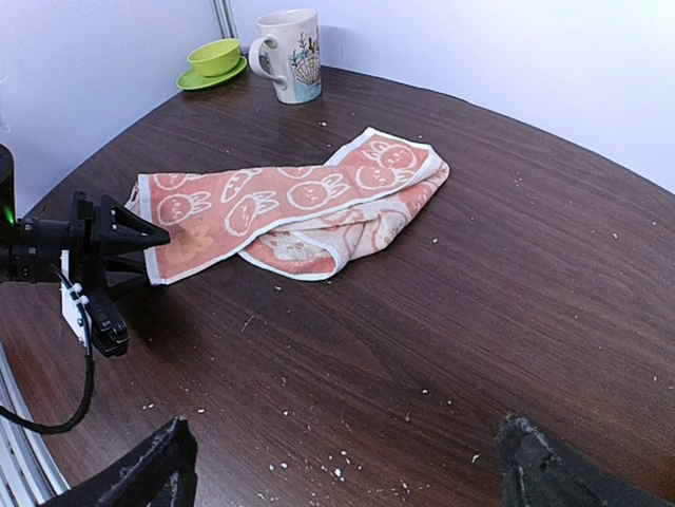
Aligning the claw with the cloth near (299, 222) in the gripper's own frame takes 5 centimeters to the left and 3 centimeters down.
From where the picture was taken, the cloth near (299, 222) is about 35 centimeters away.
